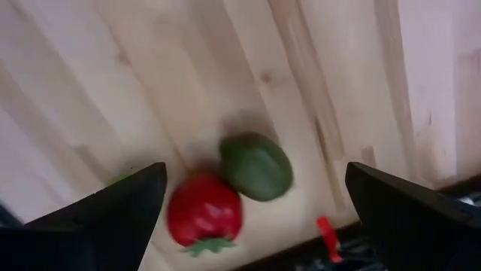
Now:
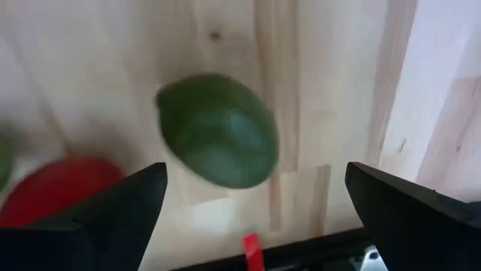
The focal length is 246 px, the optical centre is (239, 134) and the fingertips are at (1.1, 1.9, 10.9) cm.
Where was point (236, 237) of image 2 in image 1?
[310, 222]
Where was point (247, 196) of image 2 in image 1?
[311, 184]
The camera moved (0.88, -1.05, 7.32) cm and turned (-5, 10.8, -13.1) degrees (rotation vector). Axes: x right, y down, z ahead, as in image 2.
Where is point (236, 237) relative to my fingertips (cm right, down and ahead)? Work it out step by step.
In image 1: (310, 222)
Lens distortion: small
Without the rotation = (310, 222) rotated by (5, -10.8, 13.1) degrees = (243, 204)
Parallax in y = 204 - 237 = -33 px
Pixels from centre = 204 - 134 = 70 px
Depth = (focal length * move down - pixels from centre * move ahead) / parallax = (246 * (-1.05) - 70 * 7.32) / (-33) = (-258.3 - 512.4) / (-33) = -770.7 / (-33) = 23.4 cm
Right of the camera = (x - centre x) * depth / focal length = (236 - 239) * 23.4 / 246 = -0.3 cm
Down from the camera = (y - centre y) * depth / focal length = (237 - 134) * 23.4 / 246 = 9.8 cm
From the fingertips = (right, down, depth) - fingertips = (-0.3, 9.8, 23.4) - (1.1, 1.9, 10.9) = (-1.4, 7.9, 12.5) cm
Would closing now pinch that exact spot? no
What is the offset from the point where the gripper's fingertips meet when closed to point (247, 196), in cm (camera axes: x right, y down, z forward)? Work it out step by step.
In image 1: (311, 184)
Lens distortion: small
Without the rotation = (311, 184) rotated by (5, -10.8, 13.1) degrees = (252, 170)
Parallax in y = 170 - 196 = -26 px
Pixels from centre = 170 - 134 = 36 px
Depth = (focal length * move down - pixels from centre * move ahead) / parallax = (246 * (-1.05) - 36 * 7.32) / (-26) = (-258.3 - 263.52) / (-26) = -521.82 / (-26) = 20.1 cm
Right of the camera = (x - centre x) * depth / focal length = (247 - 239) * 20.1 / 246 = 0.7 cm
Down from the camera = (y - centre y) * depth / focal length = (196 - 134) * 20.1 / 246 = 5.1 cm
From the fingertips = (right, down, depth) - fingertips = (0.7, 5.1, 20.1) - (1.1, 1.9, 10.9) = (-0.4, 3.2, 9.2) cm
Would closing now pinch that exact spot? no
